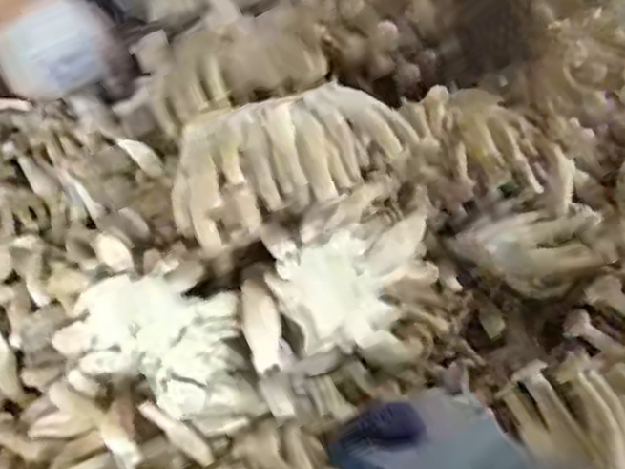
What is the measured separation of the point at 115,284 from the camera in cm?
51.8

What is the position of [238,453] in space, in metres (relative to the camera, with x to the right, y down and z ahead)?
(-0.055, 0.162, 0.540)

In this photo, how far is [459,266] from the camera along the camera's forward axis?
65.6cm

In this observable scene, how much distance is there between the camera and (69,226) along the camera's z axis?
0.67 m

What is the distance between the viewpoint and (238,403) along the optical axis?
0.53 metres

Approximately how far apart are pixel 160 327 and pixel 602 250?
0.34m

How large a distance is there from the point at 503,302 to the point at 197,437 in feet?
0.92

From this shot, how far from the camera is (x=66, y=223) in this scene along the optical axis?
67.9cm

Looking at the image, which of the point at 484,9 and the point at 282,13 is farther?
the point at 484,9

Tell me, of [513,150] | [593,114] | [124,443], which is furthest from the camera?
[593,114]

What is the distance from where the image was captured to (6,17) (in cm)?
57.2

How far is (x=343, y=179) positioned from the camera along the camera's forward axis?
54.0 centimetres

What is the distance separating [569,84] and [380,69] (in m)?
0.17

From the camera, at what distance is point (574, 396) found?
1.678ft

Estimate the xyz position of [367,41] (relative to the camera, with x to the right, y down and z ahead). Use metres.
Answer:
(0.049, -0.170, 0.664)

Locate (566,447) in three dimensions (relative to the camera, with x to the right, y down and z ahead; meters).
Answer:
(0.175, 0.147, 0.507)

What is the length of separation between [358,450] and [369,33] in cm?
37.9

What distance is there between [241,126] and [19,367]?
0.28 m

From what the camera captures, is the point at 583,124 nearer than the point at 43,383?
No

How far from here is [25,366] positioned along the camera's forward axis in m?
0.61

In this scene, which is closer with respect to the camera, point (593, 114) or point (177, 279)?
point (177, 279)

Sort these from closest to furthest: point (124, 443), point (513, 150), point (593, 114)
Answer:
point (124, 443), point (513, 150), point (593, 114)

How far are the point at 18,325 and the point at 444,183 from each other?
1.253 ft
